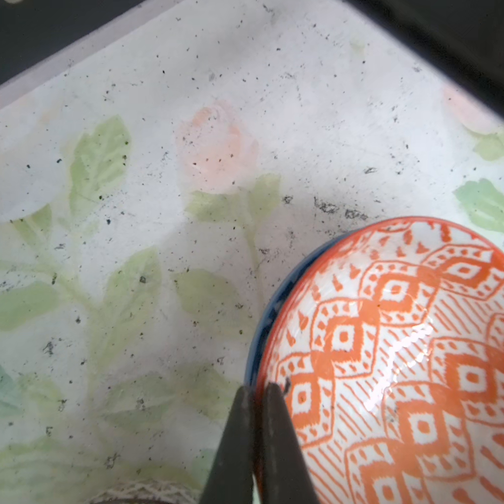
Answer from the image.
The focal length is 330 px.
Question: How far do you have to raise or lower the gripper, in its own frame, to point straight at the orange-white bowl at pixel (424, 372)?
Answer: 1.4 in down.

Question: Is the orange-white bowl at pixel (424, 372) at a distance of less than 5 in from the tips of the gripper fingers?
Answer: Yes.

